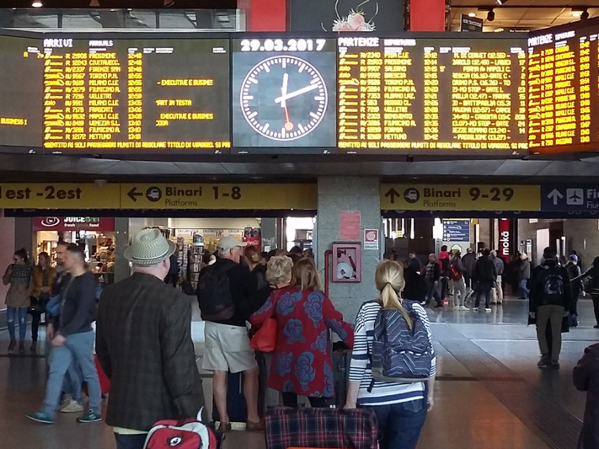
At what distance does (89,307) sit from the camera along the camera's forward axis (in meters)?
7.31

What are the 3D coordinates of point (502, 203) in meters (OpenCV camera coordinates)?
(2.92, -0.30, 11.21)

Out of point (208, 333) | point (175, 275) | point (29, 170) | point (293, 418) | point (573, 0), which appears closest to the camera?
point (293, 418)

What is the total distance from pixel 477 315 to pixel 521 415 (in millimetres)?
11220

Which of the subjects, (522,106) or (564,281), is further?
(564,281)

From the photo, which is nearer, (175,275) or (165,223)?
(175,275)

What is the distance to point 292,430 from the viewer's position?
11.8 ft

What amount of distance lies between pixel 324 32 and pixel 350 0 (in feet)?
9.09

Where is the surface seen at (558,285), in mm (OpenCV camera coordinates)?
(3694, 866, 11119)

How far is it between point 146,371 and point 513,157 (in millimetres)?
5516

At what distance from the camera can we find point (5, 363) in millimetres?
11266

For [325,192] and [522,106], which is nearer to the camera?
[522,106]

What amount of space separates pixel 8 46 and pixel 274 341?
4259 millimetres

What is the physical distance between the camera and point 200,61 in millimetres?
7933

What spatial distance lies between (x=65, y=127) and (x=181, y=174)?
101 inches

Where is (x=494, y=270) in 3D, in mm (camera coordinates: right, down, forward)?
(5084, 1205, 20272)

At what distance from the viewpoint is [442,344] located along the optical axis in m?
13.5

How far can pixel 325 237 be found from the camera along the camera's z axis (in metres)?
10.2

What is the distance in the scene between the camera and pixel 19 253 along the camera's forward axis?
501 inches

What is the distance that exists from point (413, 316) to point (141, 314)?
1.51 metres

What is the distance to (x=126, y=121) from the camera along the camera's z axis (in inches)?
314

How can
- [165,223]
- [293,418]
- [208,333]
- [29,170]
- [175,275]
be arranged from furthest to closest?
[165,223] > [175,275] > [29,170] > [208,333] > [293,418]

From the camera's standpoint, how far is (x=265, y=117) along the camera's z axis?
7.91 metres
